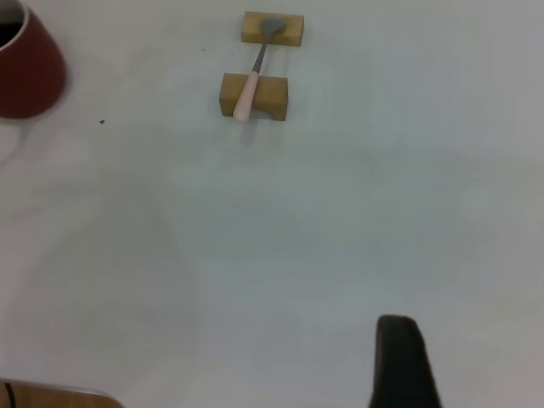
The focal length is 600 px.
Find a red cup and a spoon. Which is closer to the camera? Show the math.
Red cup: at (22, 62), depth ≈ 51.2 cm
Spoon: at (271, 25), depth ≈ 60.5 cm
Comparison: 51.2 < 60.5
Answer: red cup
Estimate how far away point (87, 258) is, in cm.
50.3
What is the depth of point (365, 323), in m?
0.476
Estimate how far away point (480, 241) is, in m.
0.509
